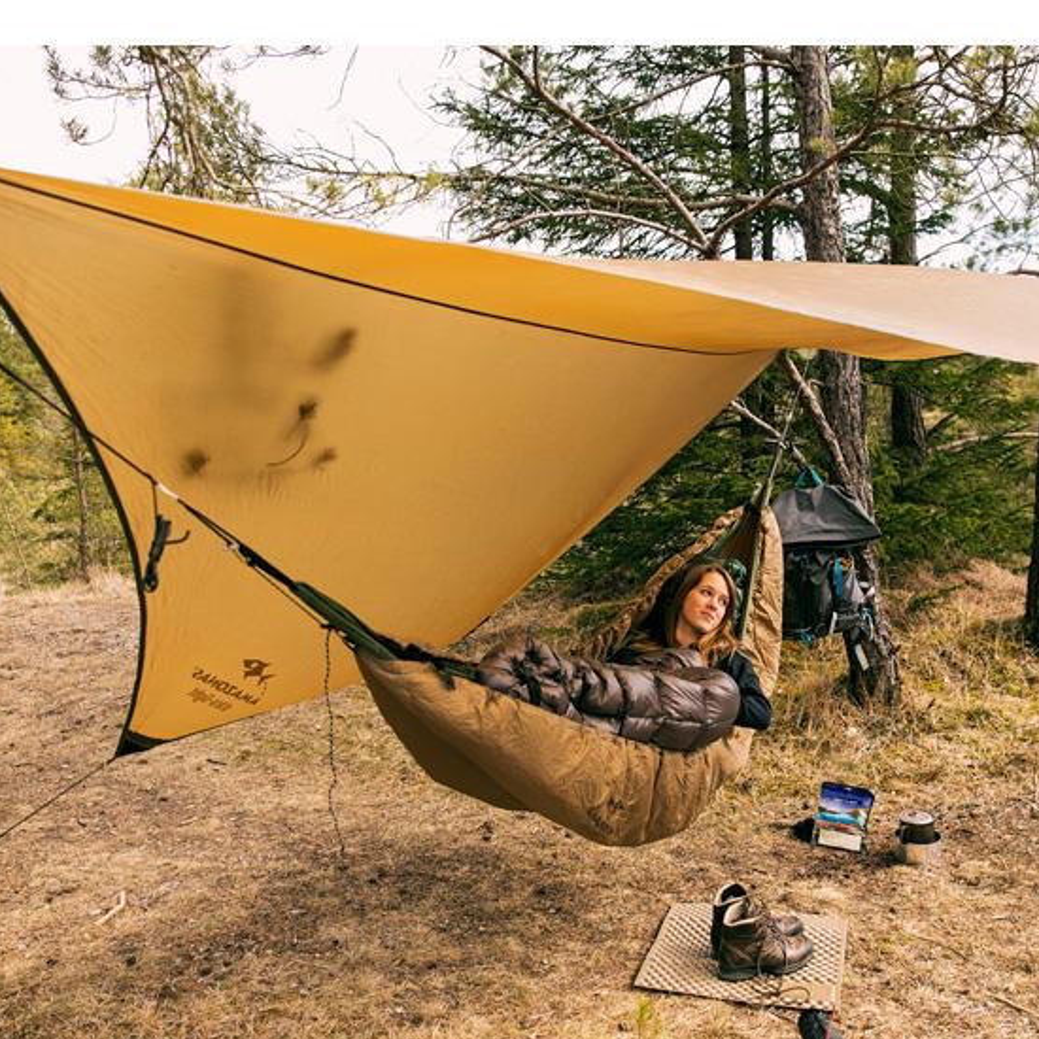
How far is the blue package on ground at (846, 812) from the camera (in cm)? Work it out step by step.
Endpoints: (848, 784), (835, 850)
True size ≈ 18.6 cm
Size in pixels = √((848 - 835)² + (850 - 784)²) = 67 px
Focal length ≈ 1000 px
Distance = focal length · true size / size in pixels = 1000 · 18.6 / 67 = 277.6 cm
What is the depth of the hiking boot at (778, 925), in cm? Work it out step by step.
Endpoints: (709, 929), (804, 929)
True size ≈ 20.6 cm
Size in pixels = 804 - 709 = 95 px
Distance = focal length · true size / size in pixels = 1000 · 20.6 / 95 = 216.8 cm
